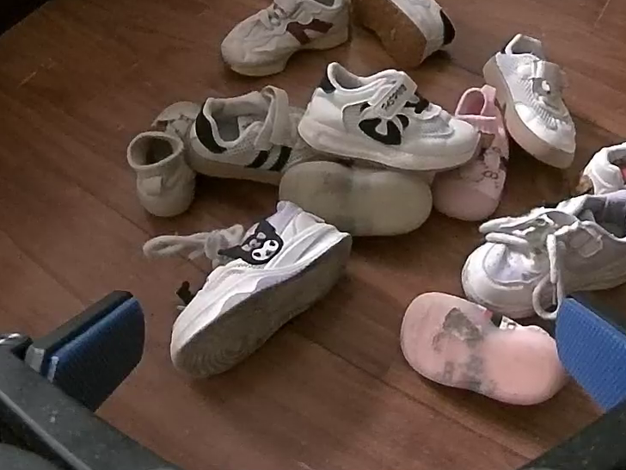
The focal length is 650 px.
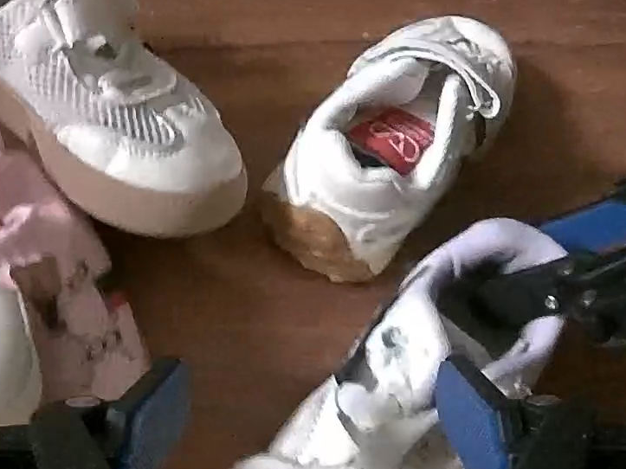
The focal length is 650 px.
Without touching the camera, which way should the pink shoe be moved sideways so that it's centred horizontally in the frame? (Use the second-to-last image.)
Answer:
Left.
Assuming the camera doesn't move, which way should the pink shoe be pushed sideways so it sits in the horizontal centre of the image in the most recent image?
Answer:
Right.
